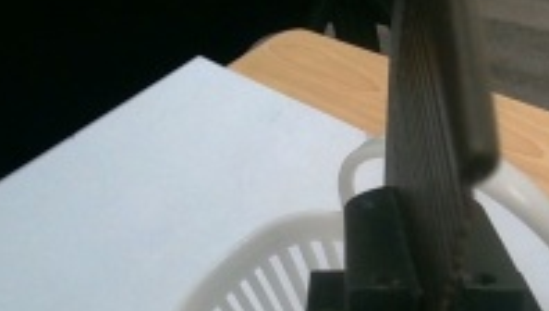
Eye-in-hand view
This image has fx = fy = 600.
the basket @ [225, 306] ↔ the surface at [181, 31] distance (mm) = 1042
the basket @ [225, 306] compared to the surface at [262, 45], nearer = basket @ [225, 306]
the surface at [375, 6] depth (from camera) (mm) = 1505
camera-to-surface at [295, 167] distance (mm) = 382
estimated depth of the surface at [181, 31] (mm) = 1200
